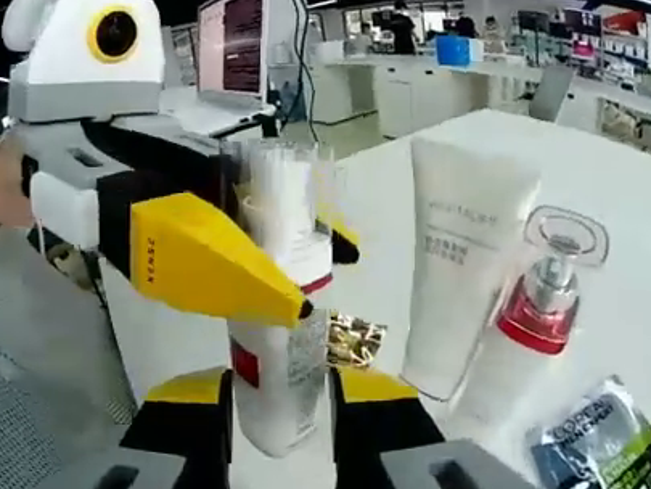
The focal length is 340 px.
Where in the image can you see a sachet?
[610, 468]

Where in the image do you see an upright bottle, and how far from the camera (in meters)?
[280, 390], 0.101 meters

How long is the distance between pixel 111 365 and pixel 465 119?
3.171ft

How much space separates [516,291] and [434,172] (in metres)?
0.064

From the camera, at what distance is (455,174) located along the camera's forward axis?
0.438 feet

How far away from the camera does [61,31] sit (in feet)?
0.274

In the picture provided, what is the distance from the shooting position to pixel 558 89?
4.718 feet

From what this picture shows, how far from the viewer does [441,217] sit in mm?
145

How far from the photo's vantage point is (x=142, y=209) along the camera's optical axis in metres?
0.075

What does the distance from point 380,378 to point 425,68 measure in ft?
9.182

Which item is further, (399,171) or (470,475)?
(399,171)

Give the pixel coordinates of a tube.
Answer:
(463, 259)

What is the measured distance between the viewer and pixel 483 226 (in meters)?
0.132

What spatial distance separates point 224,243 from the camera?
0.256 feet

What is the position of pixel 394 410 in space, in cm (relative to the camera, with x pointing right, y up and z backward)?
(2.0, -4.5, -8.3)

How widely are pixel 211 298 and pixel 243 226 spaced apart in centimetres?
2.2

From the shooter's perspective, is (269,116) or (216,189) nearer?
(216,189)

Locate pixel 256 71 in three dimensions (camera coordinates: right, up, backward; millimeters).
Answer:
(-109, 285, -498)

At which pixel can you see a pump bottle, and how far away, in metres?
[528,316], 0.123 metres

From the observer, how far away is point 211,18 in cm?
57.8

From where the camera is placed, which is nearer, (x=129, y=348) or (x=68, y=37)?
(x=68, y=37)
